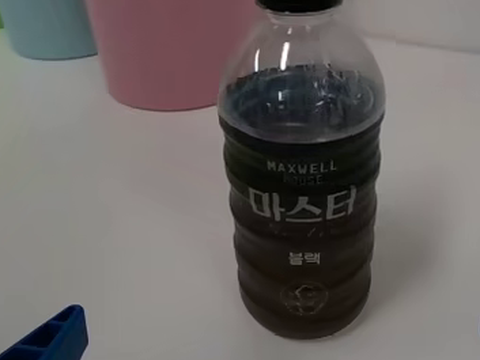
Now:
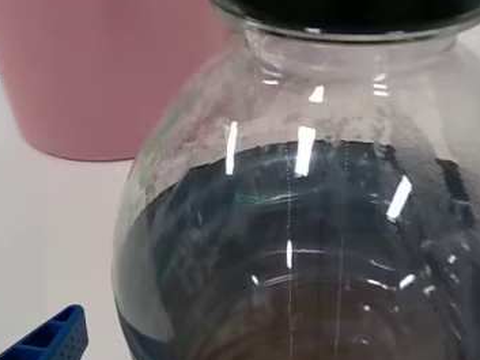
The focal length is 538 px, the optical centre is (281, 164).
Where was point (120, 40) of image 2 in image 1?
[187, 25]
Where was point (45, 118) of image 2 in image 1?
[133, 80]
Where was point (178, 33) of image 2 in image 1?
[225, 21]
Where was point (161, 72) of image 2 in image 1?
[213, 48]
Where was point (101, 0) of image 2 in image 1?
out of view
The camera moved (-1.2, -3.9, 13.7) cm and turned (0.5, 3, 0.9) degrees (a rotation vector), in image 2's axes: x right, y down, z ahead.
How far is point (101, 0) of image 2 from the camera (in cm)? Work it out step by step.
Match in image 1: out of view, so can't triangulate
Depth by eye ~ 27.0 cm
